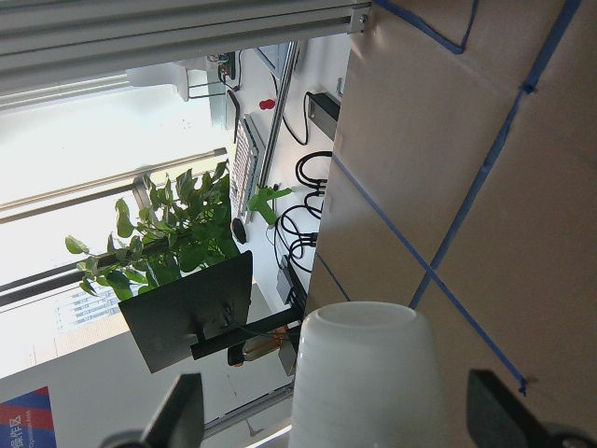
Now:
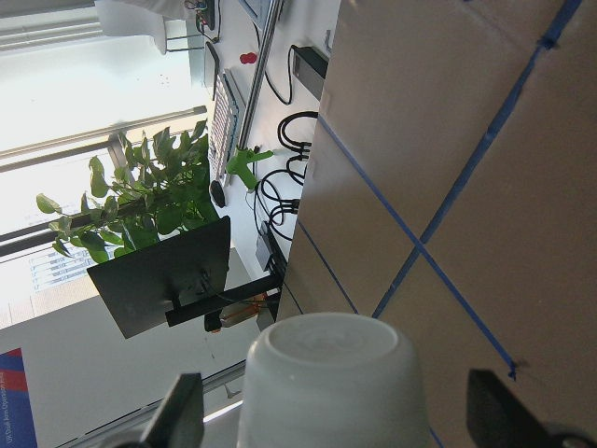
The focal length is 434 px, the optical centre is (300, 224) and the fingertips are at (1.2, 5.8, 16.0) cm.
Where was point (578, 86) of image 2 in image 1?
[557, 124]
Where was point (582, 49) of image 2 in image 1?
[556, 93]
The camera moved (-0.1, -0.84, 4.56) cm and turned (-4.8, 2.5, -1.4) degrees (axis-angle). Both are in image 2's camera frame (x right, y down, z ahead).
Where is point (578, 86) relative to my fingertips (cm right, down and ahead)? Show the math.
Same point in image 1: (557, 124)
Lens distortion: small
With the camera's turn undone = (557, 124) rotated by (4.8, -2.5, 1.4) degrees = (540, 94)
Shift in x = 540 - 578 = -38 px
Pixels from centre = 540 - 300 = 240 px
Depth = (focal length * move right - pixels from centre * move ahead) / shift = (434 * (-0.1) - 240 * 4.56) / (-38) = (-43.4 - 1094.4) / (-38) = -1137.8 / (-38) = 29.9 cm
Right of the camera ~ 19.3 cm
Down from the camera ~ -9.6 cm
Offset = (right, down, depth) - fingertips = (19.3, -9.6, 29.9) - (1.2, 5.8, 16.0) = (18.1, -15.4, 13.9) cm
Would closing now pinch that exact spot? no
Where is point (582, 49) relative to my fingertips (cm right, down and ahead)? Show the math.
Same point in image 1: (556, 93)
Lens distortion: small
With the camera's turn undone = (556, 93) rotated by (4.8, -2.5, 1.4) degrees = (541, 62)
Shift in x = 541 - 582 = -41 px
Pixels from centre = 541 - 300 = 241 px
Depth = (focal length * move right - pixels from centre * move ahead) / shift = (434 * (-0.1) - 241 * 4.56) / (-41) = (-43.4 - 1098.96) / (-41) = -1142.36 / (-41) = 27.9 cm
Right of the camera ~ 18.3 cm
Down from the camera ~ -11.3 cm
Offset = (right, down, depth) - fingertips = (18.3, -11.3, 27.9) - (1.2, 5.8, 16.0) = (17.1, -17.1, 11.9) cm
Would closing now pinch that exact spot? no
